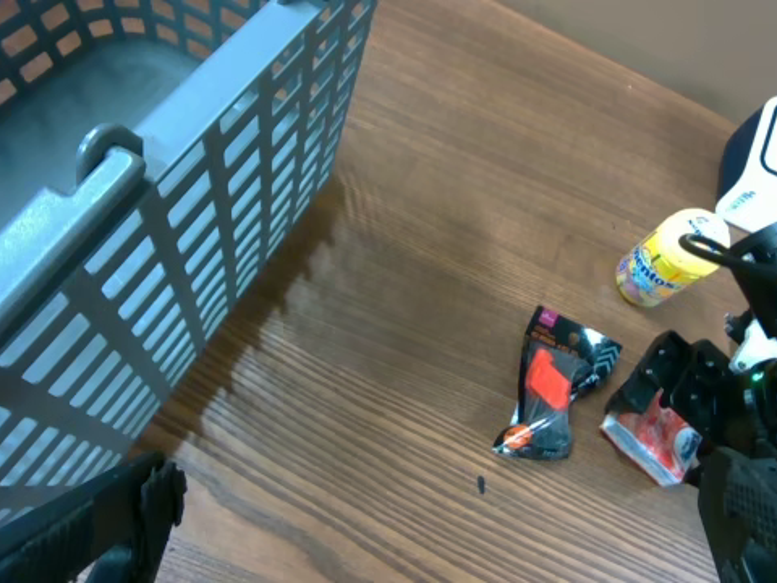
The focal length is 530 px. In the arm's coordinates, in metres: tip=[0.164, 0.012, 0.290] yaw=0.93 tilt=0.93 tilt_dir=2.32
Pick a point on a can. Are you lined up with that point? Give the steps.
Can: at (659, 268)
Going straight down, the gripper lands at: (333, 526)
Error right in the image ≈ 0.253 m
Error up in the image ≈ 0.206 m
Image right, in the arm's axes = (cos(yaw), sin(yaw)) = (cos(0.93), sin(0.93)) = (0.598, 0.802)
Image up, in the arm's axes = (-sin(yaw), cos(yaw)) = (-0.802, 0.598)
Move = error right · image right + error up · image up = 0.253 · (0.598, 0.802) + 0.206 · (-0.802, 0.598) = (-0.014, 0.326) m
New position = tip + move = (0.164, 0.012) + (-0.014, 0.326) = (0.150, 0.338) m
Length of the move = √((-0.014)² + 0.326²) = 0.326 m
Lined up (within 0.02 m)? 0.326 ≥ 0.02, so no
